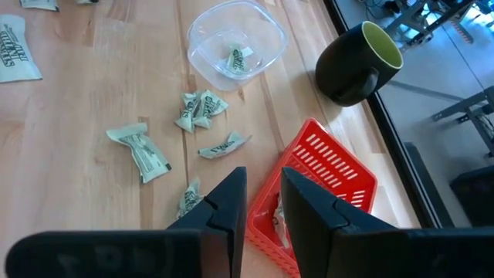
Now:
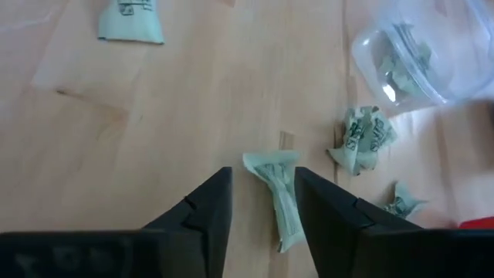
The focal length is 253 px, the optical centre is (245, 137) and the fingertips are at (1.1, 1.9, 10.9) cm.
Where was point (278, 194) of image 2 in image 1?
[136, 150]
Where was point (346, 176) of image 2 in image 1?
[193, 136]
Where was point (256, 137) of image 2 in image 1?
[120, 122]
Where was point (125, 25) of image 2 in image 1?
[10, 72]
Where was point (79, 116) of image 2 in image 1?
out of view
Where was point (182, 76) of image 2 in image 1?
[60, 95]
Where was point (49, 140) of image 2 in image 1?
out of view
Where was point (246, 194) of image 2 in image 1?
[117, 155]
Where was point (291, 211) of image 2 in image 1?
[148, 159]
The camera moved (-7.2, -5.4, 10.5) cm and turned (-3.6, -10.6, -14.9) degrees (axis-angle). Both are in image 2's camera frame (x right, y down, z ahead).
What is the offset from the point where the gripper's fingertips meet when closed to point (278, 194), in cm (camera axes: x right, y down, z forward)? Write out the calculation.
Match in image 1: (136, 150)
Lens distortion: small
Corrected for the turn = (136, 150) rotated by (3.6, 10.6, 14.9) degrees = (190, 113)
Parallax in x = 190 - 278 = -88 px
Pixels from centre = 190 - 245 = -55 px
Depth = (focal length × move right - pixels from centre × move ahead) / parallax = (253 × (-7.2) - (-55) × 10.5) / (-88) = (-1821.6 - (-577.5)) / (-88) = -1244.1 / (-88) = 14.1 cm
Right of the camera = (x - centre x) × depth / focal length = (278 - 245) × 14.1 / 253 = 1.8 cm
Down from the camera = (y - centre y) × depth / focal length = (194 - 137) × 14.1 / 253 = 3.2 cm
Offset = (right, down, depth) - fingertips = (1.8, 3.2, 14.1) - (1.1, 1.9, 10.9) = (0.7, 1.3, 3.2) cm
Would closing now pinch that exact spot? no
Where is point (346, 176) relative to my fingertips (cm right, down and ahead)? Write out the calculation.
Match in image 1: (193, 136)
Lens distortion: small
Corrected for the turn = (193, 136) rotated by (3.6, 10.6, 14.9) degrees = (244, 113)
Parallax in x = 244 - 346 = -102 px
Pixels from centre = 244 - 245 = -1 px
Depth = (focal length × move right - pixels from centre × move ahead) / parallax = (253 × (-7.2) - (-1) × 10.5) / (-102) = (-1821.6 - (-10.5)) / (-102) = -1811.1 / (-102) = 17.8 cm
Right of the camera = (x - centre x) × depth / focal length = (346 - 245) × 17.8 / 253 = 7.1 cm
Down from the camera = (y - centre y) × depth / focal length = (176 - 137) × 17.8 / 253 = 2.7 cm
Offset = (right, down, depth) - fingertips = (7.1, 2.7, 17.8) - (1.1, 1.9, 10.9) = (6.0, 0.8, 6.9) cm
Would closing now pinch that exact spot? no
